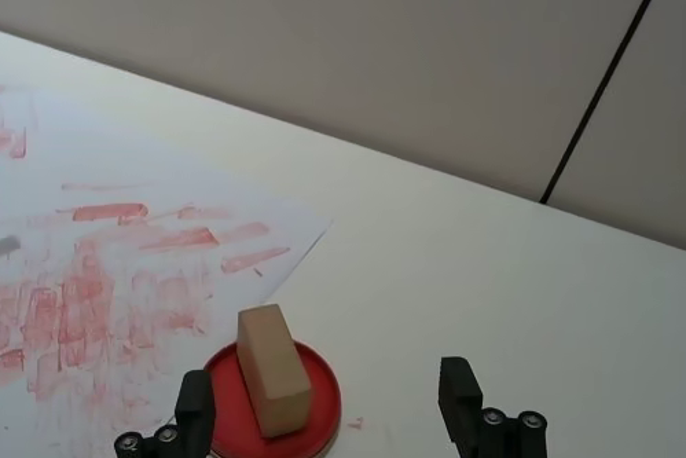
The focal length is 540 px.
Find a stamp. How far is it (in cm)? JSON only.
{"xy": [274, 366], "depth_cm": 21.8}
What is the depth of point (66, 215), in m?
0.32
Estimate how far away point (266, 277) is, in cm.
30.7
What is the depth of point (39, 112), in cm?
38.9
